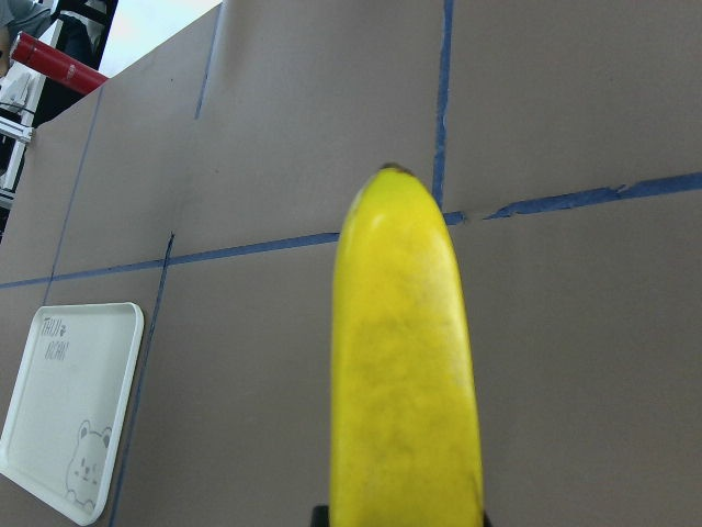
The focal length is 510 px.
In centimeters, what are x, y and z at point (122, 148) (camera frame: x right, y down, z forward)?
(-38.9, -19.1, 85.7)

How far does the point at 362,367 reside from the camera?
11.6 cm

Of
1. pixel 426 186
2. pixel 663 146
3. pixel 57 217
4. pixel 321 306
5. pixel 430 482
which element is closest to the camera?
pixel 430 482

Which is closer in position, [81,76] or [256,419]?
[256,419]

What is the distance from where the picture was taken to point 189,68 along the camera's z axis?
76.6 cm

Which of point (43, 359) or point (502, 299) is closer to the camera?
point (502, 299)

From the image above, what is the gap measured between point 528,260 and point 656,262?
0.245ft

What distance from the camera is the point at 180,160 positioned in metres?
0.705

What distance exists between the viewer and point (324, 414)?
16.39 inches

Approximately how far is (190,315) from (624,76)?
0.480 metres

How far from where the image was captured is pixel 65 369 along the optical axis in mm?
766

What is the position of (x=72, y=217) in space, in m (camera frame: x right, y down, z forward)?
(-0.508, -0.080, 0.922)

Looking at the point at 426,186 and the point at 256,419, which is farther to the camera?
the point at 256,419

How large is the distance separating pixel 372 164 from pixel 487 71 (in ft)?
0.401

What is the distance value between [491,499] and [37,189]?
1159mm

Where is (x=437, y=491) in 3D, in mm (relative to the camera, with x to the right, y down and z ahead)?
(18, 48, 106)

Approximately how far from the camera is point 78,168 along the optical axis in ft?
3.209

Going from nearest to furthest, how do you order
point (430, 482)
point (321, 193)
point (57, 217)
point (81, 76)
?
point (430, 482) → point (321, 193) → point (57, 217) → point (81, 76)

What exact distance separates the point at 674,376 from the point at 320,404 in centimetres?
25.6

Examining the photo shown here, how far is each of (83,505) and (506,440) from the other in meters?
0.555

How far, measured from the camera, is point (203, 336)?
0.557 meters

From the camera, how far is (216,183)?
0.624m

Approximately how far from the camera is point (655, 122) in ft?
1.011
